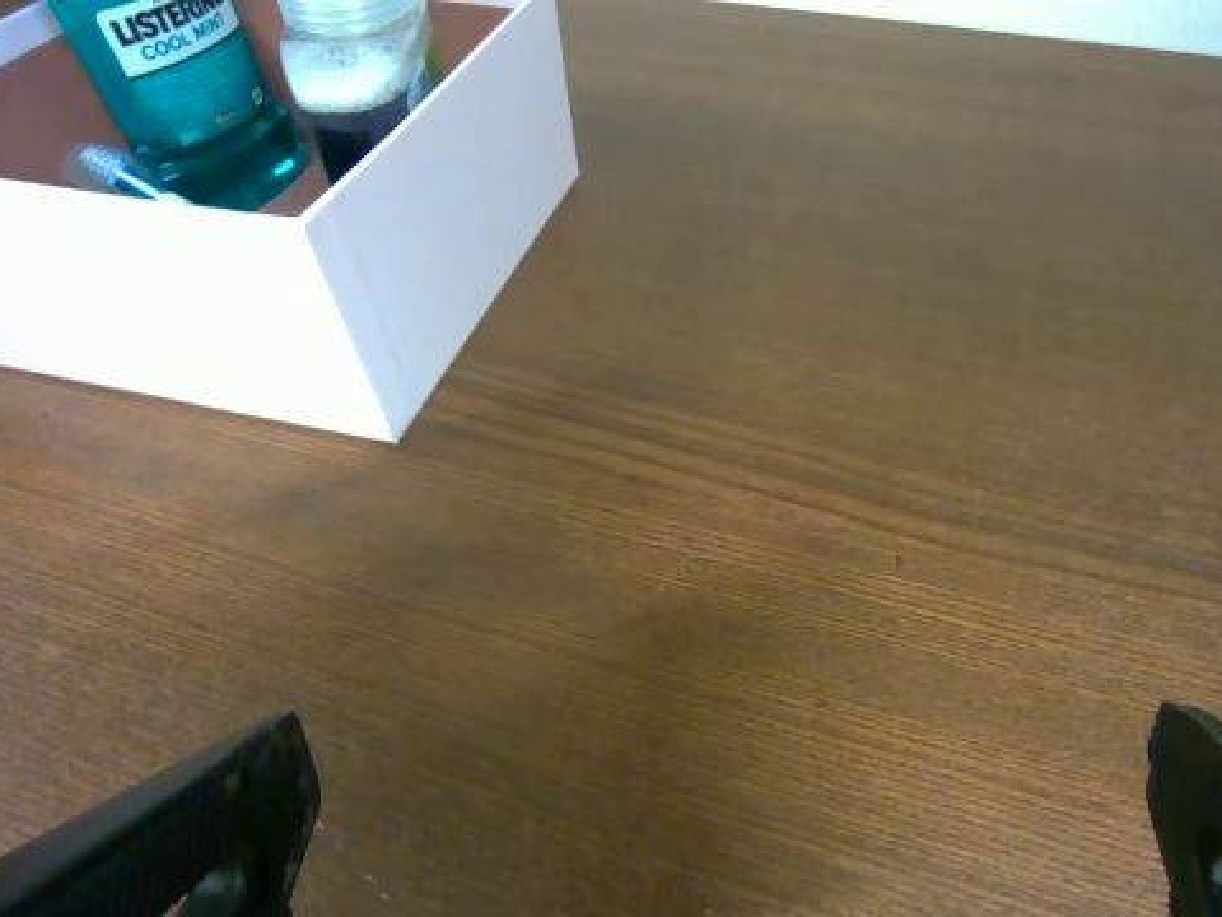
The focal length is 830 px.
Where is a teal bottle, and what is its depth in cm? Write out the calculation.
Location: (166, 52)
Opposite edges: (117, 125), (250, 48)
Size in pixels = sqrt((250 - 117)^2 + (125 - 48)^2) = 154 px
Physical size: about 6.5 cm
Depth = focal length * physical size / size in pixels = 830 * 6.5 / 154 = 35.0 cm
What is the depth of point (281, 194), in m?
0.400
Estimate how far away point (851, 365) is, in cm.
32.1
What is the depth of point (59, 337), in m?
0.297
